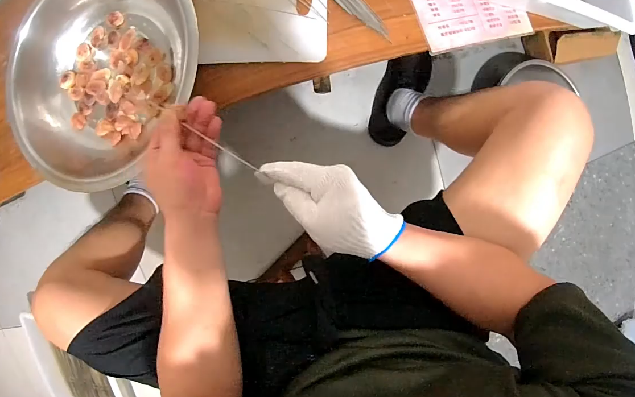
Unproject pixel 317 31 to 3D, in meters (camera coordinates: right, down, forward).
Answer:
(0.000, -0.234, 0.452)

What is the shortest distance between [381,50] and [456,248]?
29.4 cm

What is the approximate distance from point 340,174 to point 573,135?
11.06 inches

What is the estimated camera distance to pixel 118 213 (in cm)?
54.2

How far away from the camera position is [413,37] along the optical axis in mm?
462

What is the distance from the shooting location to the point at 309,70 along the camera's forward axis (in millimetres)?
471

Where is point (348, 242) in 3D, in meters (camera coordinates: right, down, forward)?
(0.030, 0.043, 0.340)

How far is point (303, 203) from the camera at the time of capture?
13.66 inches

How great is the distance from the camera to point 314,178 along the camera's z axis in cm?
34.1

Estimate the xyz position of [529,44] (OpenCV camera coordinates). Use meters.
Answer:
(0.535, -0.381, 0.700)

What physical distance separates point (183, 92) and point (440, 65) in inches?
24.18

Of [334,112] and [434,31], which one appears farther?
[334,112]

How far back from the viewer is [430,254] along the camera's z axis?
341mm

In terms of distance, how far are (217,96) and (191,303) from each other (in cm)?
30.2

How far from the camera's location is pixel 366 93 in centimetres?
76.6

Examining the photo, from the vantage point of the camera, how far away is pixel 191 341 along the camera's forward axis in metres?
0.306

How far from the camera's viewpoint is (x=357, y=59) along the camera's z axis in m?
0.466

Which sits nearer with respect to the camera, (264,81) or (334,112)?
(264,81)

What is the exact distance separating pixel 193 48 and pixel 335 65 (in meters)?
0.202

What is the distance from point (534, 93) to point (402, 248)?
24.9cm
